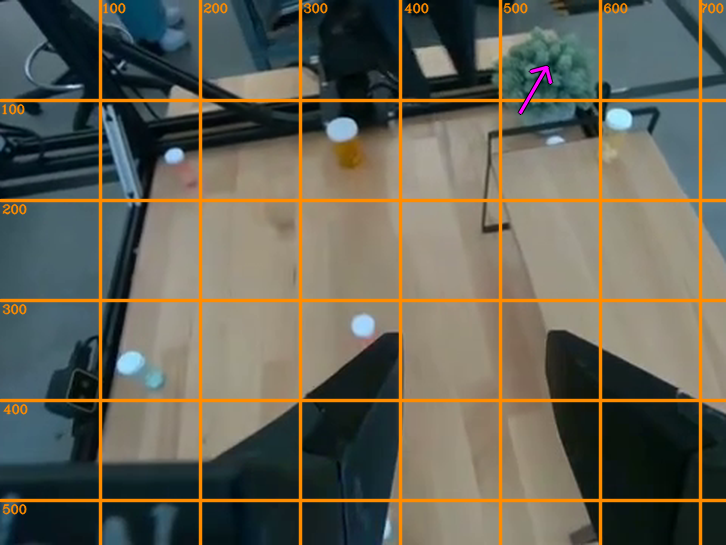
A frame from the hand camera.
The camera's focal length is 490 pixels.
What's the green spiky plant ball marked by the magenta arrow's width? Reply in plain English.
The span of the green spiky plant ball marked by the magenta arrow from edge to edge is 129 mm.

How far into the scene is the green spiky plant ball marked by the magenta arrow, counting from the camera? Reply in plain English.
In camera coordinates, the green spiky plant ball marked by the magenta arrow has a depth of 707 mm.

